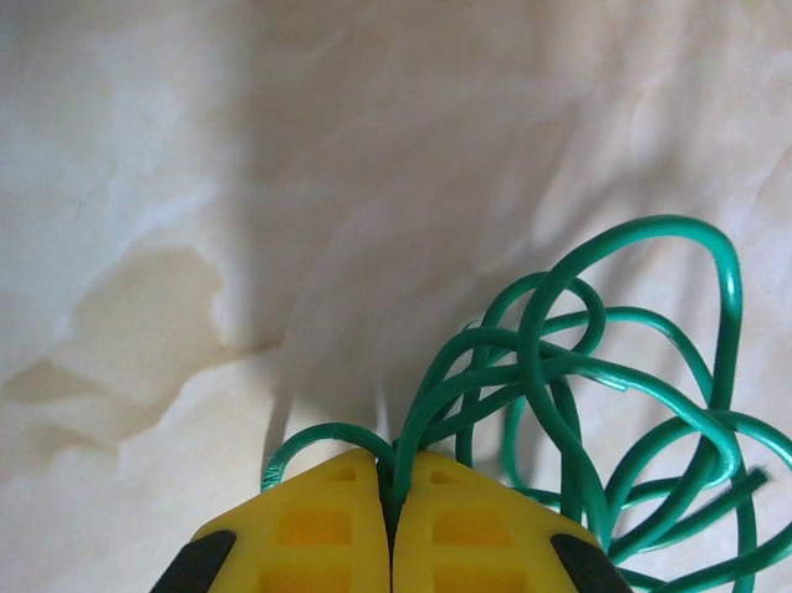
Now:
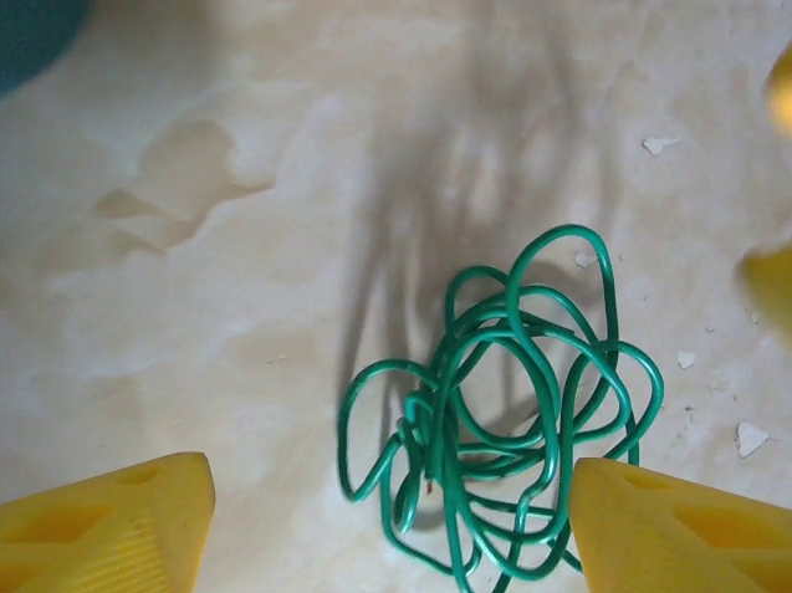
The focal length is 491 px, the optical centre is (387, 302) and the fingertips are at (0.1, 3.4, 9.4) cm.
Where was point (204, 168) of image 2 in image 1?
[175, 321]
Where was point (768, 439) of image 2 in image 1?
out of view
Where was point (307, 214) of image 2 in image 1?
[330, 385]
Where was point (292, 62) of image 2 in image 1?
[317, 151]
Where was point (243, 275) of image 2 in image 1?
[232, 476]
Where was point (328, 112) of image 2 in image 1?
[367, 229]
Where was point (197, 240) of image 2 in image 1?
[162, 428]
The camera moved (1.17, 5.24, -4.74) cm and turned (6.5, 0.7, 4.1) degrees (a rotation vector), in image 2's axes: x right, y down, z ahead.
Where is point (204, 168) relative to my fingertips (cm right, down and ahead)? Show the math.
In image 1: (175, 321)
Lens distortion: small
Without the rotation = (175, 321) rotated by (-6.5, -0.7, -4.1) degrees = (169, 393)
Disparity in y = 393 − 168 = 225 px
Pixels from centre = 393 − 302 = 91 px
Depth = (focal length × move down − pixels from centre × move ahead) / disparity = (491 × 5.24 − 91 × (-4.74)) / 225 = (2572.84 − (-431.34)) / 225 = 3004.18 / 225 = 13.4 cm
Right of the camera = (x − centre x) × depth / focal length = (204 − 387) × 13.4 / 491 = -5.0 cm
Down from the camera = (y − centre y) × depth / focal length = (168 − 302) × 13.4 / 491 = -3.7 cm
From the fingertips = (right, down, depth) − fingertips = (-5.0, -3.7, 13.4) − (0.1, 3.4, 9.4) = (-5.1, -7.1, 4.0) cm
Between the fingers? no
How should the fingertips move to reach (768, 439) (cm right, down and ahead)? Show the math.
In image 1: out of view, so can't triangulate
Depth by eye ≈ 18.6 cm
Right of the camera ≈ 14.7 cm
Down from the camera ≈ 5.3 cm
From the fingertips = (right, down, depth) − fingertips = (14.7, 5.3, 18.6) − (0.1, 3.4, 9.4) = (14.6, 1.9, 9.2) cm
Between the fingers? no
